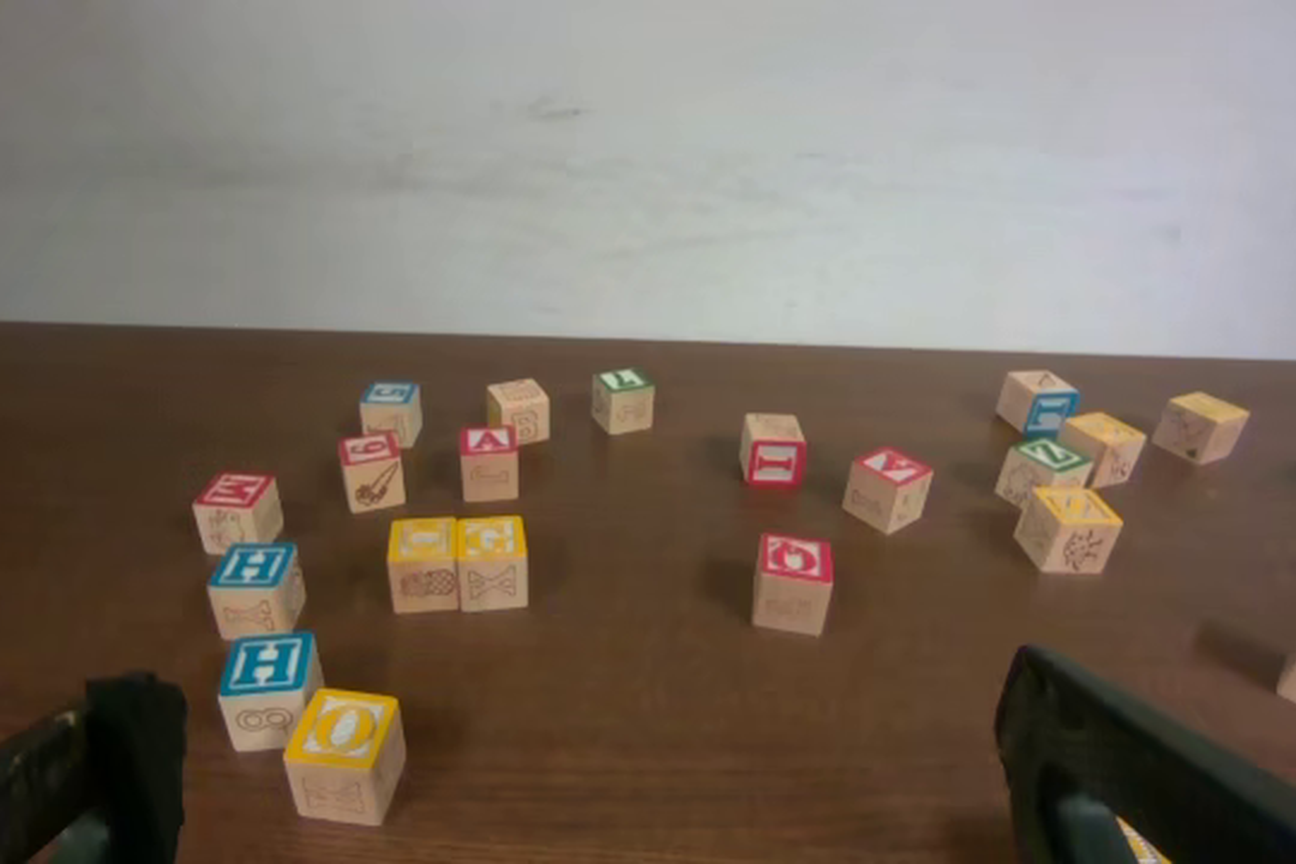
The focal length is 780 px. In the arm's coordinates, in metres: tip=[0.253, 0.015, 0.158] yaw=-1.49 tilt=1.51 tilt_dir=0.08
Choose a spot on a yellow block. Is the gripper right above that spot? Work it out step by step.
Yellow block: pixel (344, 721)
Spot straight below the gripper: below the picture
Offset right in the picture ≈ -0.073 m
Offset up in the picture ≈ 0.114 m
Picture right, in the arm's axes = (cos(yaw), sin(yaw)) = (cos(-1.49), sin(-1.49)) = (0.081, -0.997)
Picture up, in the arm's axes = (-sin(yaw), cos(yaw)) = (0.997, 0.081)
Move = offset right × picture right + offset up × picture up = -0.073 × (0.081, -0.997) + 0.114 × (0.997, 0.081) = (0.108, 0.082) m
Goal = tip + move = (0.253, 0.015) + (0.108, 0.082) = (0.361, 0.097) m
Length of the move = √(0.108² + 0.082²) = 0.136 m
Lined up (within 0.02 m)? 0.136 ≥ 0.02, so no
